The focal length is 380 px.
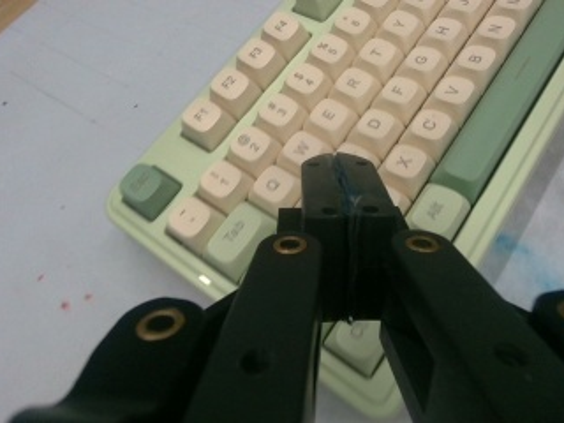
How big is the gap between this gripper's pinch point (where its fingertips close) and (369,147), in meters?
0.050

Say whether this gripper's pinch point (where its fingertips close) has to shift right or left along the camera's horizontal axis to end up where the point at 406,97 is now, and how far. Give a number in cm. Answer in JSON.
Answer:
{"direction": "right", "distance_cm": 3.6}

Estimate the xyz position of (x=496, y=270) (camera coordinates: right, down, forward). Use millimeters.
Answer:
(83, 23, 141)

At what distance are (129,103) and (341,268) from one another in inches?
8.00

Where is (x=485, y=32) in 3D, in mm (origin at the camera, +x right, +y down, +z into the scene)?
(86, -76, 154)

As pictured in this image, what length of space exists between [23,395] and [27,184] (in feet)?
0.387

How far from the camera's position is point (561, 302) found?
0.060m

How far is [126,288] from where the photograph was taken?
0.184m

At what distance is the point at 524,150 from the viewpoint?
0.448 ft

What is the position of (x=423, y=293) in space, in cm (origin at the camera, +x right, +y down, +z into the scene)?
(2.4, 1.4, 6.3)

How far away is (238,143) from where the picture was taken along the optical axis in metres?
0.157

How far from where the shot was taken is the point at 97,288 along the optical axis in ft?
0.618

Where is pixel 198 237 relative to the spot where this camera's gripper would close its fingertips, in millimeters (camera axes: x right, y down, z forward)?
(-45, 14, 39)

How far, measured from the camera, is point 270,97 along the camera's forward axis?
0.532ft

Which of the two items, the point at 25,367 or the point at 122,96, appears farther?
the point at 122,96

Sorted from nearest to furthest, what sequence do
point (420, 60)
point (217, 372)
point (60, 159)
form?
point (217, 372) → point (420, 60) → point (60, 159)

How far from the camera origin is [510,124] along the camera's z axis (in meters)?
0.135

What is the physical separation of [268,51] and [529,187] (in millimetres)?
127

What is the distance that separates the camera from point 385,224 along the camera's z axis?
8.2cm

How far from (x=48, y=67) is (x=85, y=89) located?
1.81 inches

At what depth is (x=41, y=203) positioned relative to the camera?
223mm

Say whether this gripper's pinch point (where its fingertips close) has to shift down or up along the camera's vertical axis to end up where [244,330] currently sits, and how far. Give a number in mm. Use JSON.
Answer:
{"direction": "down", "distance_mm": 22}

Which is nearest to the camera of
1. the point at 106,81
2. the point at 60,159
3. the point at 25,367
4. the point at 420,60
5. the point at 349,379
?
the point at 349,379

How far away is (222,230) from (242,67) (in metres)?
0.077

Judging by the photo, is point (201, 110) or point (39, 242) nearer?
point (201, 110)

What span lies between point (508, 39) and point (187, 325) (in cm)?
16.6

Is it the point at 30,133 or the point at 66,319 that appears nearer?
the point at 66,319
